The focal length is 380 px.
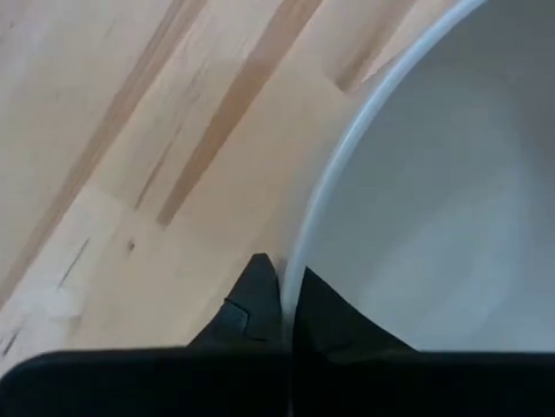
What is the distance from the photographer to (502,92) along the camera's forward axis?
0.145 meters

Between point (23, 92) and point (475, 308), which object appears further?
point (475, 308)

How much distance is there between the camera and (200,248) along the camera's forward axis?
0.630ft

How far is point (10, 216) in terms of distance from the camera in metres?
0.153

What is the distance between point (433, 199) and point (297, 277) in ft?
0.333

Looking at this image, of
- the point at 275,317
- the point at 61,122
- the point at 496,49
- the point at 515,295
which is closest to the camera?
the point at 275,317

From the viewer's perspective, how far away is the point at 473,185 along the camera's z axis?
16.7 cm

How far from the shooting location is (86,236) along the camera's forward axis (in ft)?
0.550

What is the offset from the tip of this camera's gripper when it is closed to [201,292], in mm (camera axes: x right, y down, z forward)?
(-43, 25, 89)

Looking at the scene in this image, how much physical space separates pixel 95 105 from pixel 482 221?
17.8 cm

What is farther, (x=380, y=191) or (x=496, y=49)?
(x=380, y=191)

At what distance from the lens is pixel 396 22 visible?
206mm

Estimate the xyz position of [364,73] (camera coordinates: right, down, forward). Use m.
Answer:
(0.047, -0.073, 0.206)

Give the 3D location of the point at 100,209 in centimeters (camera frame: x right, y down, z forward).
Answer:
(-8.2, 0.0, 16.7)

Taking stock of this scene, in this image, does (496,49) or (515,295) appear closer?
(496,49)

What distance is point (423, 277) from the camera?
17.4 centimetres

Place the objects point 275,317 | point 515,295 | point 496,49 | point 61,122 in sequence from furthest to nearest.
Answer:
point 515,295 > point 61,122 > point 496,49 > point 275,317

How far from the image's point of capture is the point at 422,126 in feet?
0.485

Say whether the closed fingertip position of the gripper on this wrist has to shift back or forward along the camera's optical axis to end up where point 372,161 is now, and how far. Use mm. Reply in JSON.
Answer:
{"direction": "forward", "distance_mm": 37}

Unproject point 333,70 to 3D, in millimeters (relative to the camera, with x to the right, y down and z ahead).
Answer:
(29, -72, 198)

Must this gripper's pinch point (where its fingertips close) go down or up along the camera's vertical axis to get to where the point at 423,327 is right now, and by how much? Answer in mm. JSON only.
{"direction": "down", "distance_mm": 33}

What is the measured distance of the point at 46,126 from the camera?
0.151m

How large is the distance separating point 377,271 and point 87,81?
14.8cm

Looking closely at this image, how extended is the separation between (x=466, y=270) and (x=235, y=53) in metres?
0.147

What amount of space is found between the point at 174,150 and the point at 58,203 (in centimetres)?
5.7

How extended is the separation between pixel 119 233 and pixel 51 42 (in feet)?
0.281

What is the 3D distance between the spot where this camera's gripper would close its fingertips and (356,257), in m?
0.057
